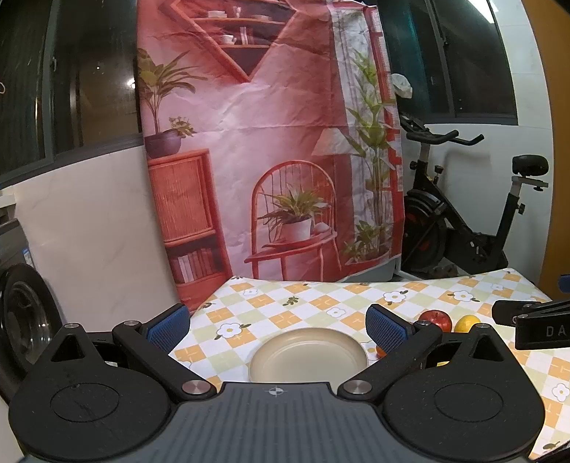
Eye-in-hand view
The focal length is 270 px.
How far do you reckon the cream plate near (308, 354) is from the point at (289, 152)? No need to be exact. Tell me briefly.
Close to 0.81m.
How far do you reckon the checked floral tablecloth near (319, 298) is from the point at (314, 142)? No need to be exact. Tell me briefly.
Close to 0.70m.
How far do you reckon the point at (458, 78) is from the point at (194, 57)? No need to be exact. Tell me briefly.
Close to 1.62m.
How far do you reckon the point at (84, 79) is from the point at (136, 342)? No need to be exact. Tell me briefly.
Close to 1.51m.
